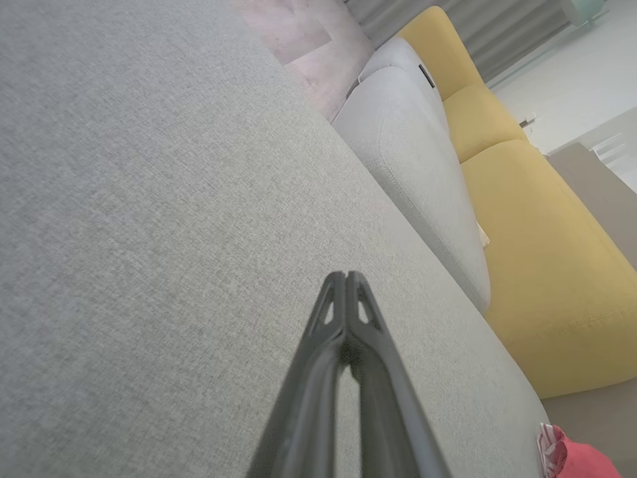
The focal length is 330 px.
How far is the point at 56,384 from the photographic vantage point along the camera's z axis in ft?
0.368

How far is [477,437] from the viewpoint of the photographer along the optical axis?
0.294 m

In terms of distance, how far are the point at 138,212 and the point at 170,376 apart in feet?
0.253

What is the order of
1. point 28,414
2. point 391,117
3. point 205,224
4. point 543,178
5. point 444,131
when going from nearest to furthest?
1. point 28,414
2. point 205,224
3. point 391,117
4. point 543,178
5. point 444,131

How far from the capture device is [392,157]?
2.226 ft

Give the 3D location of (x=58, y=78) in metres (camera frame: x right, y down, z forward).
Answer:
(-0.126, -0.078, 0.164)

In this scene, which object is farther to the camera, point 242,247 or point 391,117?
point 391,117

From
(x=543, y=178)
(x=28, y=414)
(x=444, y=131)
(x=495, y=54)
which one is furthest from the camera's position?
(x=495, y=54)

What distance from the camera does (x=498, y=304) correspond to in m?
0.861

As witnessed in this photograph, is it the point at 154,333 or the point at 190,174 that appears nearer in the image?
the point at 154,333

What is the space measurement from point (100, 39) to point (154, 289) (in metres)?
0.154

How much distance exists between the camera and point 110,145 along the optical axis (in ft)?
0.542

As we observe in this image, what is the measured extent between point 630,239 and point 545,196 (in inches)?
14.25

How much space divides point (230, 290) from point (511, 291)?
912 mm

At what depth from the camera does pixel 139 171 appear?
170 mm

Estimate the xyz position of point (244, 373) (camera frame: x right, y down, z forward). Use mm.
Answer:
(-37, 67, 161)

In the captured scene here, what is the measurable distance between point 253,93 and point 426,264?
11.20 inches

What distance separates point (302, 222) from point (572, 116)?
2.275 m

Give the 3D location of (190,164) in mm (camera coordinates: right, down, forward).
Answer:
(-74, -43, 195)

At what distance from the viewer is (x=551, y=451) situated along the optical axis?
41.5cm

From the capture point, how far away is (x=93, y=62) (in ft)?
0.598

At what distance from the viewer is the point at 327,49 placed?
1.930 m

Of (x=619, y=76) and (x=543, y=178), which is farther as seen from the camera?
(x=619, y=76)
